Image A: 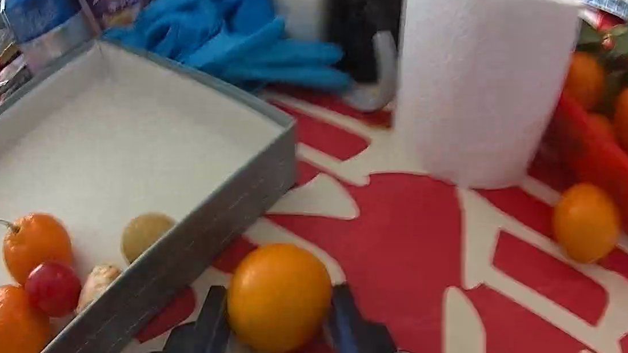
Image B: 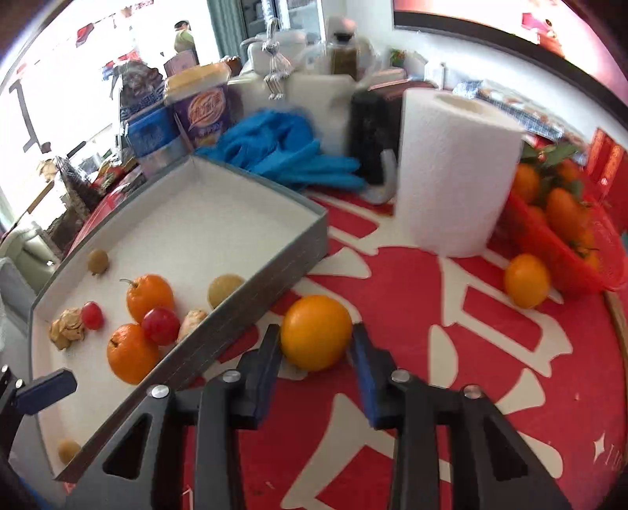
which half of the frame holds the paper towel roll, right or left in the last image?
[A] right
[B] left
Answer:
A
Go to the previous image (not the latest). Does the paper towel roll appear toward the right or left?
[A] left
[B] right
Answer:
B
